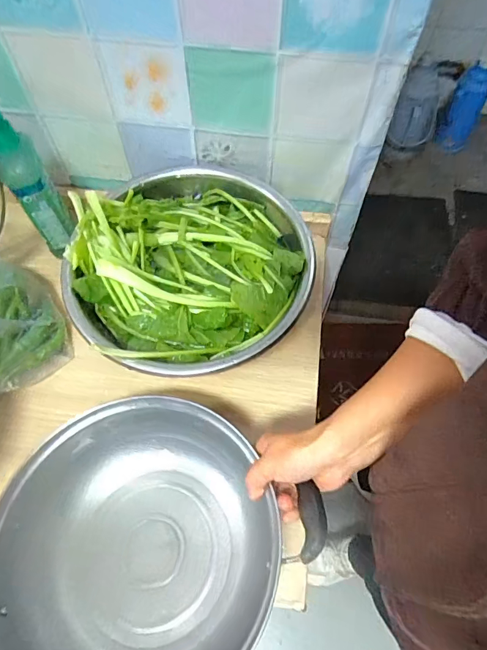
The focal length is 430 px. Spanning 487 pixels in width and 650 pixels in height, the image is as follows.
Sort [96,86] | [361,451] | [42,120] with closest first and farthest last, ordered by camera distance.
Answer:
[361,451] → [96,86] → [42,120]

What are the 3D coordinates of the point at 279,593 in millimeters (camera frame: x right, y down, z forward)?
(37, 273, 437)

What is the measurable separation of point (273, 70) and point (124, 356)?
0.335m

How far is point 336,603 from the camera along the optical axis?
1048 mm

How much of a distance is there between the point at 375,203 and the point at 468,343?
1.398 meters

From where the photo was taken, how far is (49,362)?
541mm

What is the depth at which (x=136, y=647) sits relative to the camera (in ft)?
1.312

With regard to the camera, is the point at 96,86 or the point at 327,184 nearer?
the point at 96,86

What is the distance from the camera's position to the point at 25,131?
57.0 centimetres

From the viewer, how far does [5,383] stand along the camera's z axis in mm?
506

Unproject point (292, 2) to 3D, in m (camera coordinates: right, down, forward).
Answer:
(0.045, -0.296, 0.399)

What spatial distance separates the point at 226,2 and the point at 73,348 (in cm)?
42.2

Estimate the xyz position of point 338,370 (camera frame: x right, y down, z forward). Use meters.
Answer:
(0.291, 0.142, 1.326)

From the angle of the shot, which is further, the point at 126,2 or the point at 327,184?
the point at 327,184

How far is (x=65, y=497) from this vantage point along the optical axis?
443 millimetres

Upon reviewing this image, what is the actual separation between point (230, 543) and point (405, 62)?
1.699ft

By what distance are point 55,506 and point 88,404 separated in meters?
0.128

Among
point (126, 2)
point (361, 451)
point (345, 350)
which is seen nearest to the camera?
point (361, 451)

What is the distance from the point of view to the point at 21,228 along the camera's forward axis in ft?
2.112

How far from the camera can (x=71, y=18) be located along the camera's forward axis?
439mm

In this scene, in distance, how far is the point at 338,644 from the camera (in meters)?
1.018

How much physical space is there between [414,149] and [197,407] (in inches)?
63.70

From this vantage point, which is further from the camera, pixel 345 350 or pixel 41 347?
pixel 345 350
